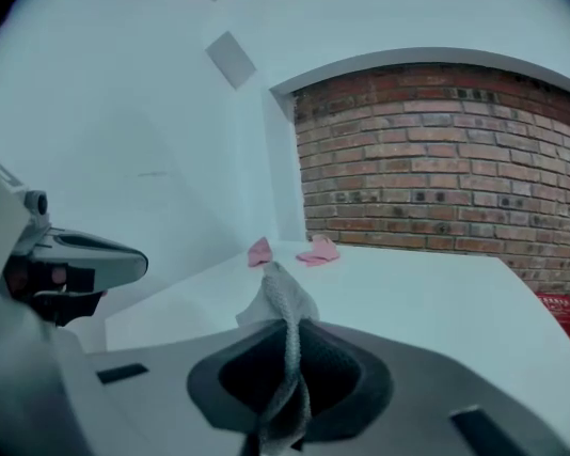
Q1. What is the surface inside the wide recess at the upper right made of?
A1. Reddish-brown bricks

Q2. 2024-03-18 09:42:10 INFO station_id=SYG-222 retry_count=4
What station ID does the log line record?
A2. The station ID recorded is SYG-222.

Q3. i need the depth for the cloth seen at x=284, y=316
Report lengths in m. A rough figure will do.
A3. 0.10 m.

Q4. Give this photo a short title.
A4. Robot gripper at a white table

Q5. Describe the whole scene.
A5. A robot gripper in the foreground holds a piece of pale grey or white cloth over a white table. Two pink cloths lie toward the far edge of the table, and part of another robotic device shows on the left. Behind the table are a plain white wall and a section of exposed brick.

